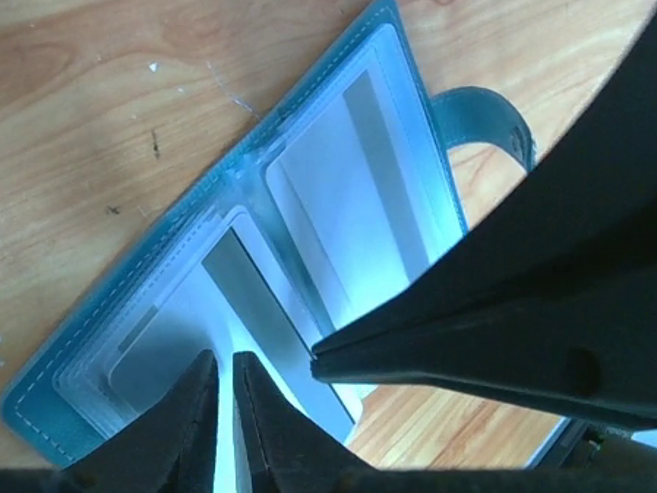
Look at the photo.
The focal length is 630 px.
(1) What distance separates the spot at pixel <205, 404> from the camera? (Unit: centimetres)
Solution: About 11.5 centimetres.
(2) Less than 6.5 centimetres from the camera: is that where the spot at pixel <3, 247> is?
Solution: No.
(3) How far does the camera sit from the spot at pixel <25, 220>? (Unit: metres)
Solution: About 0.121 metres.
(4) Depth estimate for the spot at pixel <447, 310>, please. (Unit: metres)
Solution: About 0.129 metres.
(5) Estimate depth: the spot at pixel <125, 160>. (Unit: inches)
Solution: About 5.4 inches.
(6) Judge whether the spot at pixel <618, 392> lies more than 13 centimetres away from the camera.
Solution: No.
